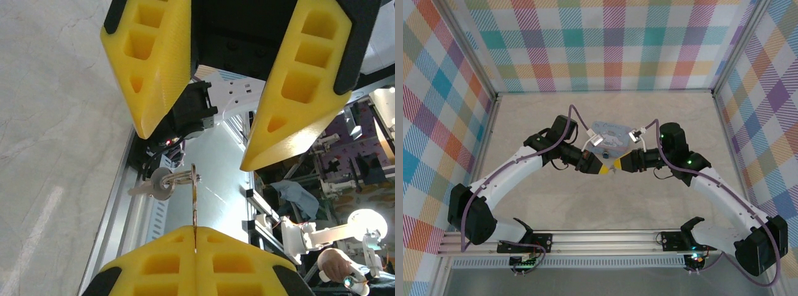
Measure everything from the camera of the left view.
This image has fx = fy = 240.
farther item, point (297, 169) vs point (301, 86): point (297, 169)
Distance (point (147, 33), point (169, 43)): 0.008 meters
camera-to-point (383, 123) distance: 3.893 meters
